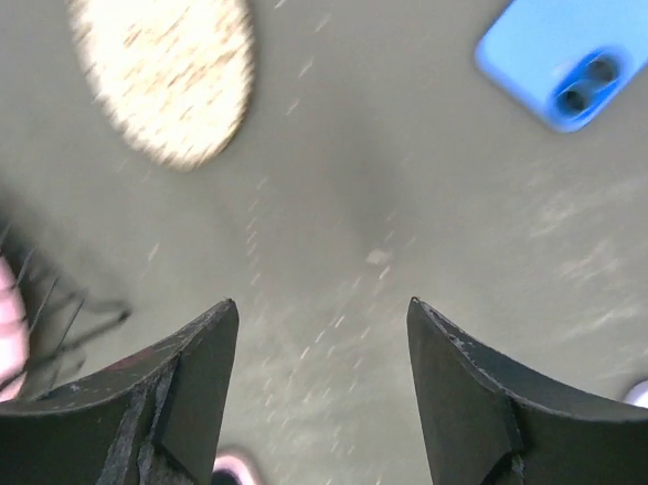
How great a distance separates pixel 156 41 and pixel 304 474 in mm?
309

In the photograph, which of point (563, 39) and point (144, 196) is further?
point (144, 196)

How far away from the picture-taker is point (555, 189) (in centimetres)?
23.1

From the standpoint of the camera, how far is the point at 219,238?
295 millimetres

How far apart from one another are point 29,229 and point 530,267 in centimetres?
36.4

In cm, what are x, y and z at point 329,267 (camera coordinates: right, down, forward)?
(0.4, 1.6, 27.4)

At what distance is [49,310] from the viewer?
342 mm

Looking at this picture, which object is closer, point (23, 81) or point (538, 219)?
point (538, 219)

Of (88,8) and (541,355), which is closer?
(541,355)

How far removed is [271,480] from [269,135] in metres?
0.24

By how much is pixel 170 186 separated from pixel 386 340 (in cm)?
17.9

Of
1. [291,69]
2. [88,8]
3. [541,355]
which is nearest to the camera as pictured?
[541,355]

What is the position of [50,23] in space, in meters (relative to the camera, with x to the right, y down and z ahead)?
(-0.195, -0.156, 0.312)

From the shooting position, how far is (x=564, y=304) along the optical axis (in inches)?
9.28

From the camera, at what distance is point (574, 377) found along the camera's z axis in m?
0.24

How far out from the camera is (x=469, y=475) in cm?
8.4

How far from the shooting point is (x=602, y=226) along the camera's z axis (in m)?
0.23

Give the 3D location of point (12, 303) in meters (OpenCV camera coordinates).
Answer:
(-0.223, 0.044, 0.311)

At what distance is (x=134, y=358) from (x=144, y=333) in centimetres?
25.0

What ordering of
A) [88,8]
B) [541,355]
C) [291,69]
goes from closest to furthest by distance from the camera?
1. [541,355]
2. [291,69]
3. [88,8]

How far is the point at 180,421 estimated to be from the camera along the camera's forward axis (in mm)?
92

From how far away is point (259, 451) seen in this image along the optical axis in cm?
30.5

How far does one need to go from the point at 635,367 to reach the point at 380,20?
0.24 meters
